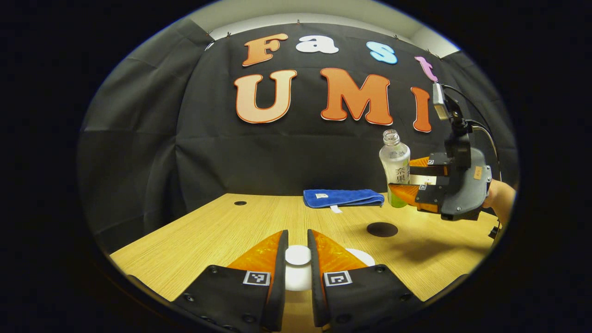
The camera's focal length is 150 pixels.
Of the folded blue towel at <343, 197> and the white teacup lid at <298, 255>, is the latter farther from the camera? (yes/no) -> No
